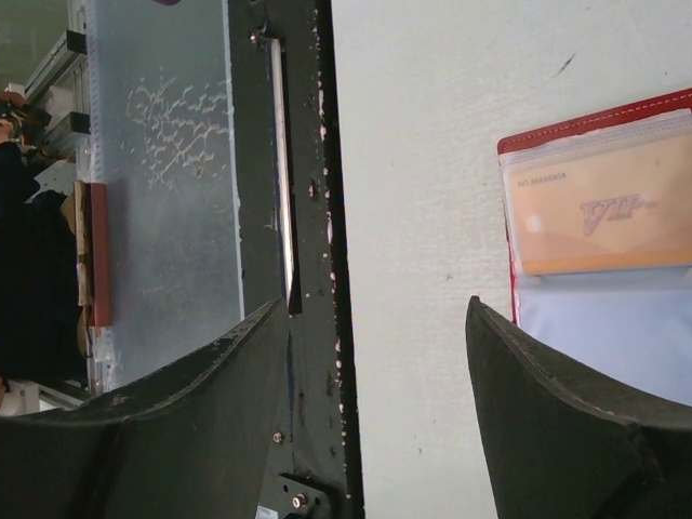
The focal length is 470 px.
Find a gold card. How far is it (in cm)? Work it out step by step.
Position in the image: (610, 210)
Opposite edges: (601, 154), (619, 268)
Span in the image = √((619 - 601)² + (268 - 154)²) = 115 px
Physical span ≈ 5.4 cm
Depth = focal length × physical span / span in the image = 470 × 5.4 / 115 = 22.1 cm
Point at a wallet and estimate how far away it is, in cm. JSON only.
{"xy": [629, 280], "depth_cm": 21.6}
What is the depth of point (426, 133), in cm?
30.0
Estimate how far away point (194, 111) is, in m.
0.485
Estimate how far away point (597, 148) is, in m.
0.220
